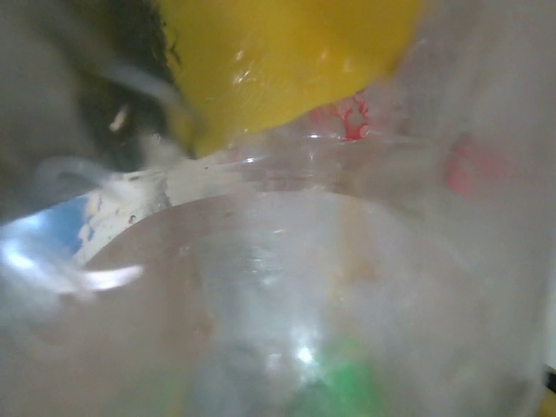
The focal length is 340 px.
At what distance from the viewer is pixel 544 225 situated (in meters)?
0.171

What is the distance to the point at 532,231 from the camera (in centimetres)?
17.4

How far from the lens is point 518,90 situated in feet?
0.617

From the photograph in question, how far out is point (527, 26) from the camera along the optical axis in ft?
0.613

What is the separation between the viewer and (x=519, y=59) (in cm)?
18.9

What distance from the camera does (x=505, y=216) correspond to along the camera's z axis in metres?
0.184
